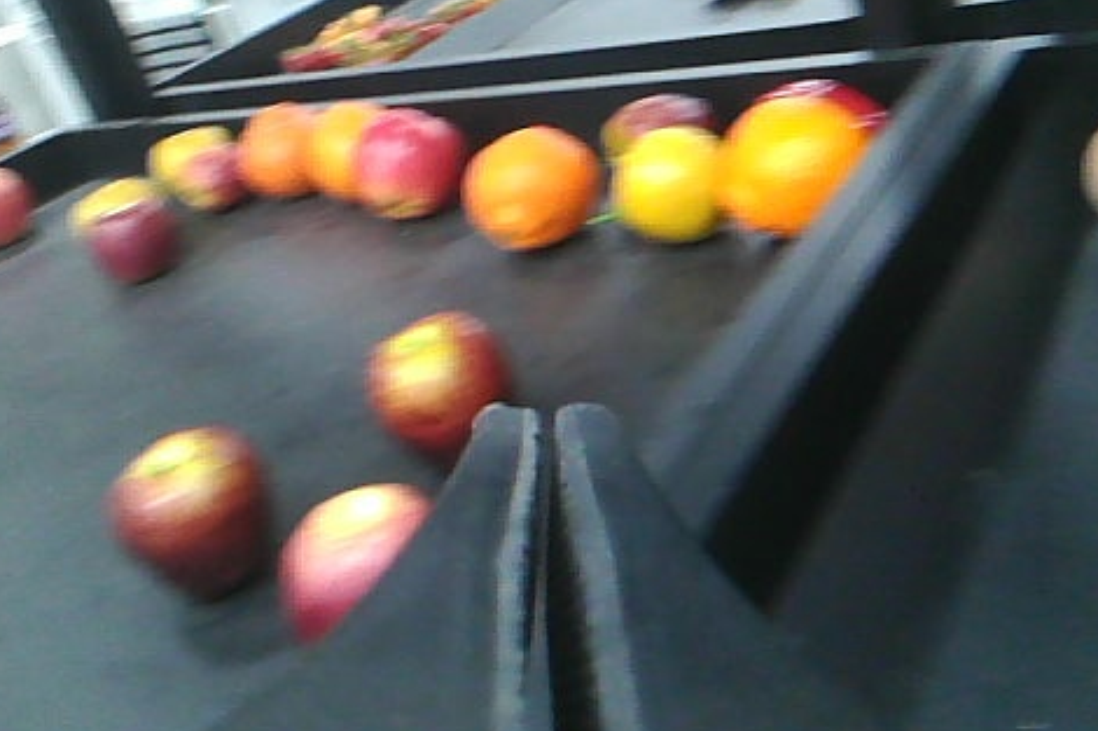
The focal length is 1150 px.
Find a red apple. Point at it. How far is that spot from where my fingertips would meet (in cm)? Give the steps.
Where the fingertips would meet: pixel (542, 497), depth ≈ 12.0 cm
Red apple: pixel (188, 507), depth ≈ 56.4 cm
Ahead = object depth − fingertip depth = 56.4 − 12.0 = 44.4 cm
Right of the fingertips ≈ -17.1 cm
Down from the fingertips ≈ 11.5 cm
Total distance = √(ahead² + right² + down²) = √(44.4² + (-17.1)² + 11.5²) = 48.9 cm
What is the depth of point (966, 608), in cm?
44.1
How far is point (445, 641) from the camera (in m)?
0.075
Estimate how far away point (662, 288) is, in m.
0.774
